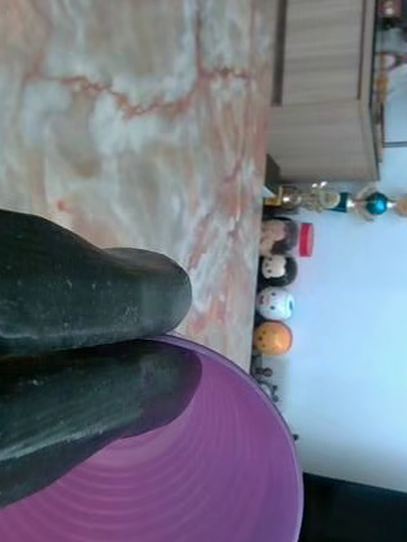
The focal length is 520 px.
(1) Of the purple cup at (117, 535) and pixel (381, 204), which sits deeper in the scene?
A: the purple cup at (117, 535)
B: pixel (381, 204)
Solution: B: pixel (381, 204)
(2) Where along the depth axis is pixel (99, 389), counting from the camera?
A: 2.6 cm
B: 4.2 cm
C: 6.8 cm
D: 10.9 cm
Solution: C: 6.8 cm
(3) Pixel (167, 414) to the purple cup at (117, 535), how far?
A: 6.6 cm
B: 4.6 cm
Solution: A: 6.6 cm
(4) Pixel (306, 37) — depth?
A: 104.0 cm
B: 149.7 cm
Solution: A: 104.0 cm
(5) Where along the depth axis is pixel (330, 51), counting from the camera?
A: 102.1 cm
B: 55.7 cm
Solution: A: 102.1 cm
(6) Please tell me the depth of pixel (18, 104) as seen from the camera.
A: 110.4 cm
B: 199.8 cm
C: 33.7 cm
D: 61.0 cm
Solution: C: 33.7 cm
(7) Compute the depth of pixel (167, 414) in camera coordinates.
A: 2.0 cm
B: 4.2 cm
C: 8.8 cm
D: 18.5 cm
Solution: C: 8.8 cm
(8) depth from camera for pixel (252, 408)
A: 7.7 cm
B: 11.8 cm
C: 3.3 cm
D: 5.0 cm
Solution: B: 11.8 cm
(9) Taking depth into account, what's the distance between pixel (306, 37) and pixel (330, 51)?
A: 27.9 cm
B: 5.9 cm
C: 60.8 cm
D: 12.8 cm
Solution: B: 5.9 cm
